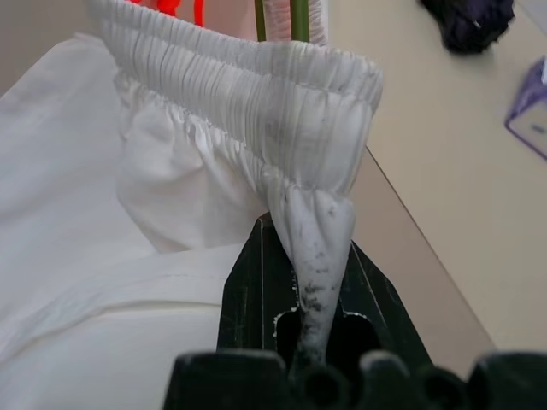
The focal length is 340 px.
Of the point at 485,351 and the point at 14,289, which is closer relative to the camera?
the point at 14,289

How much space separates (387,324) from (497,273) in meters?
0.284

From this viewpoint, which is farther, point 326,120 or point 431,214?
point 431,214

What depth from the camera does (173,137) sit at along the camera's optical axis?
0.388ft

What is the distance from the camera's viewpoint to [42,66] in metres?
0.231

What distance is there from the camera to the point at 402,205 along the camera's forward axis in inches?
11.00

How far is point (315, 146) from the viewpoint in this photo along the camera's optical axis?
0.207 feet

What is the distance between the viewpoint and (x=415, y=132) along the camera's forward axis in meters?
0.319

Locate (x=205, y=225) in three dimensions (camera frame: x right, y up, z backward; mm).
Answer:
(-26, -9, -140)

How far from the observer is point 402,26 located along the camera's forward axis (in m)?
0.384

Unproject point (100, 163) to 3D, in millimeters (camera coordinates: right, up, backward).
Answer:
(-106, 25, -211)

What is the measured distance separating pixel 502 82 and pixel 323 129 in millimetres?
448

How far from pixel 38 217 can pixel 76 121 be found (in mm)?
69

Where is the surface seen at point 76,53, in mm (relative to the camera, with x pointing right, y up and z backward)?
(-139, 109, -242)

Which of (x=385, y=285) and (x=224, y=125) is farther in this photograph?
(x=224, y=125)

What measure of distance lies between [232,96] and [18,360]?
163 mm

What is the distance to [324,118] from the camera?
0.202 ft

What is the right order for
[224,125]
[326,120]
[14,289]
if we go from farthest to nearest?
[14,289]
[224,125]
[326,120]

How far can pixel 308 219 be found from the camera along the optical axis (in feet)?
0.206

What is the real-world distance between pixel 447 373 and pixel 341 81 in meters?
0.050

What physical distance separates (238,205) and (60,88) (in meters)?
0.193

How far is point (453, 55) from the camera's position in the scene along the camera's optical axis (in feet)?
1.279

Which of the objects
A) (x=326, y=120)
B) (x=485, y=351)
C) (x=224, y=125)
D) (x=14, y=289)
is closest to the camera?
(x=326, y=120)
